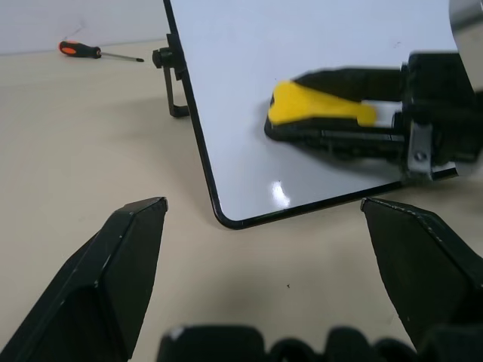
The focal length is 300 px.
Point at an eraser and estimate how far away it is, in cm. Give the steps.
Pixel: (309, 105)
Endpoints: (272, 102), (368, 104)
Size in the image = √((368 − 272)² + (104 − 102)²) = 96 px
Real size ≈ 6.1 cm
Depth = focal length × real size ÷ size in the image = 300 × 6.1 ÷ 96 = 19.1 cm
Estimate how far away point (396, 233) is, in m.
0.084
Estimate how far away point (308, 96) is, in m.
0.184
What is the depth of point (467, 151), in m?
0.152
